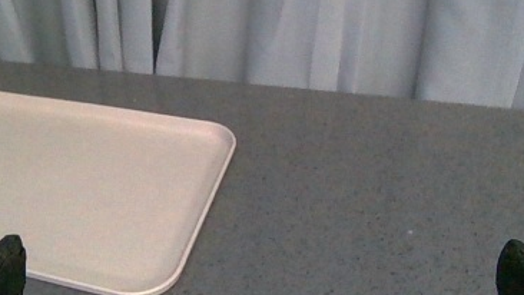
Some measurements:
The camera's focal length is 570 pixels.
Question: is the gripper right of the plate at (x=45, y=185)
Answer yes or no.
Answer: Yes

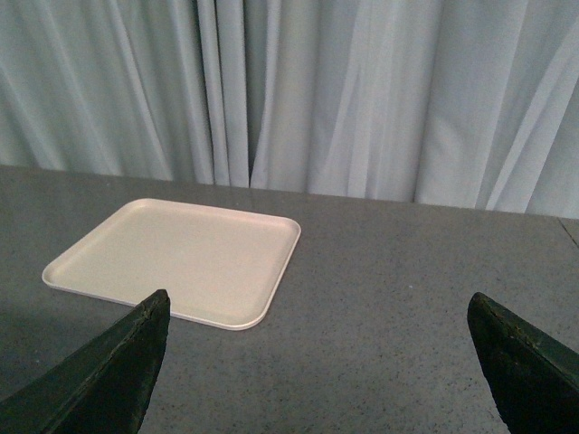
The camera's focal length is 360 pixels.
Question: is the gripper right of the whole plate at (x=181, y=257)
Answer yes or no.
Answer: Yes

